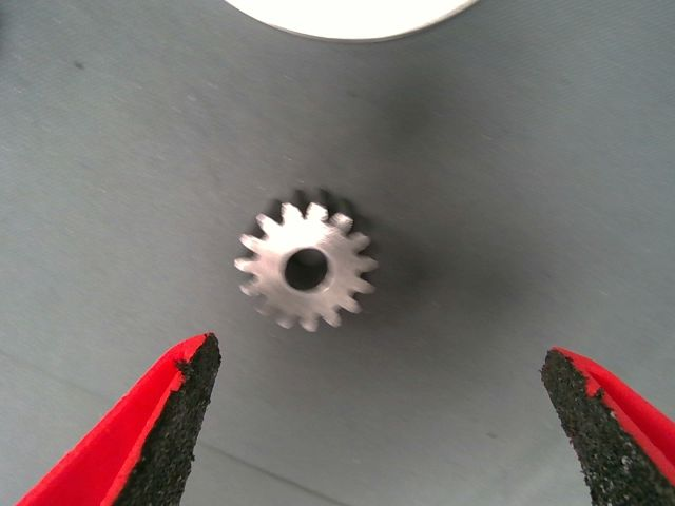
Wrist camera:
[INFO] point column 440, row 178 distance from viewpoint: 5.5 inches.
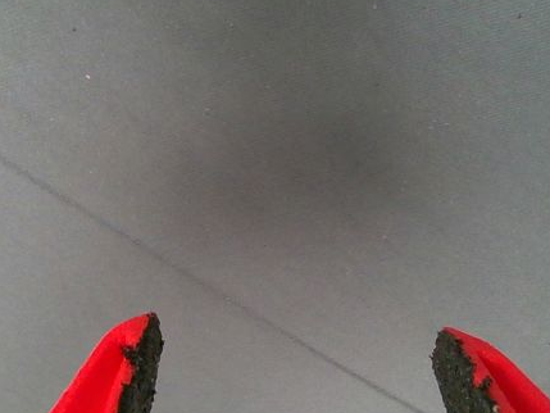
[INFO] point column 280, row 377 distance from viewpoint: 9.1 inches.
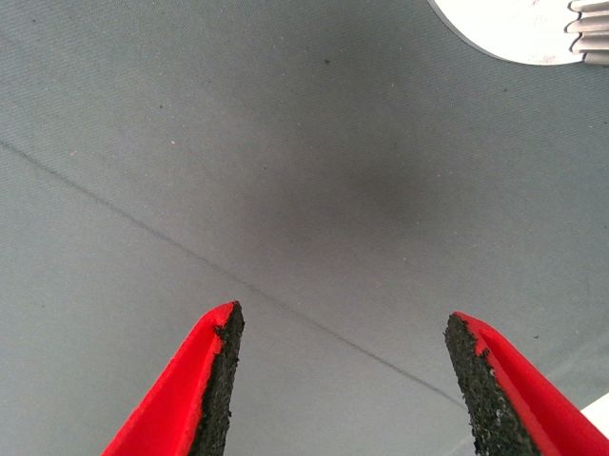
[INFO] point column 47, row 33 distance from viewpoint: 5.6 inches.
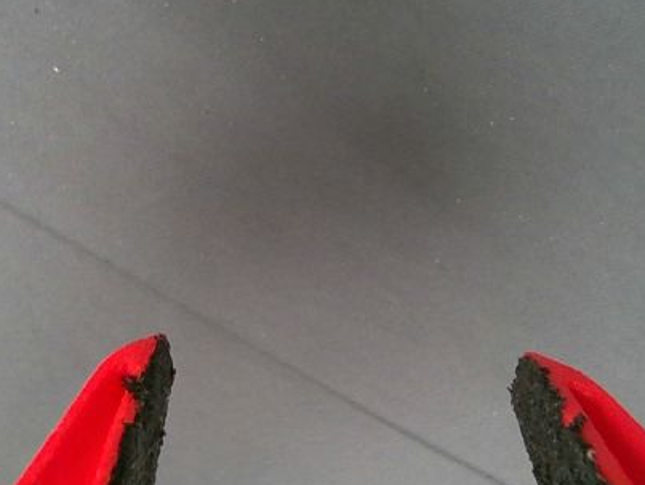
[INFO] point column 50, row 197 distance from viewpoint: 7.0 inches.
